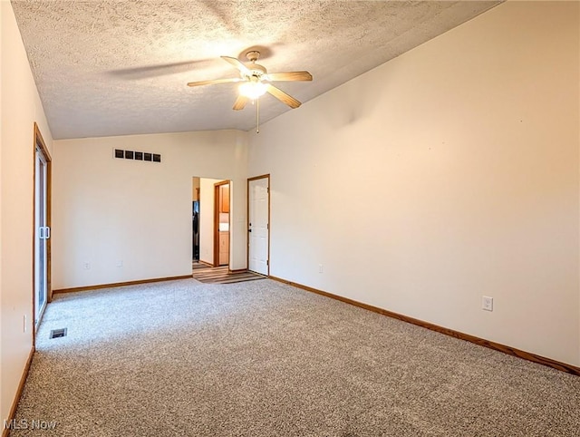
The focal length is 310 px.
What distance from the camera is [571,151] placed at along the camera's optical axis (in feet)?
7.93

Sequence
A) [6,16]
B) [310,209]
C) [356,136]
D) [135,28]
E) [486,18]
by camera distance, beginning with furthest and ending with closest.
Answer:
1. [310,209]
2. [356,136]
3. [486,18]
4. [135,28]
5. [6,16]

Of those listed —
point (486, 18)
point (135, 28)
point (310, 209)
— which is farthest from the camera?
point (310, 209)

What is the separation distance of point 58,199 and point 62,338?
264 centimetres

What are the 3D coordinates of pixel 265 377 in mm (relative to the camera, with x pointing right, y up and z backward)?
(-180, -1150, -2273)

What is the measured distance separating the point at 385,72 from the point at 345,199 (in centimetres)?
164

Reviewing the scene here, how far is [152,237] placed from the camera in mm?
5582

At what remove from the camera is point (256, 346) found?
9.25ft

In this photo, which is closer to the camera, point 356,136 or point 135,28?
point 135,28

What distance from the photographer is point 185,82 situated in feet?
11.3

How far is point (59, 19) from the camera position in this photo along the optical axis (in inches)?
78.2

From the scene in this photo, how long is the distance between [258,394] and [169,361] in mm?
910

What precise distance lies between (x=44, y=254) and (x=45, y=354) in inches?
89.3

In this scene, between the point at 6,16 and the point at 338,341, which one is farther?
the point at 338,341

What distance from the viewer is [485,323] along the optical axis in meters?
2.90

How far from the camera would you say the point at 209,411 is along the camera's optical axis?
6.17ft

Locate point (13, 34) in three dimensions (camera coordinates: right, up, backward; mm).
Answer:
(-1657, 1098, -1882)

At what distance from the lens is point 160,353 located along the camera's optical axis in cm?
269

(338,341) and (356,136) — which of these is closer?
(338,341)

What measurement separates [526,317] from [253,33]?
3.34m

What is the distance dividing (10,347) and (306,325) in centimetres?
243

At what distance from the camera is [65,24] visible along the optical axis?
2043mm

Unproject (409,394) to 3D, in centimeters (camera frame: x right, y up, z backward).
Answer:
(78, -116, -206)
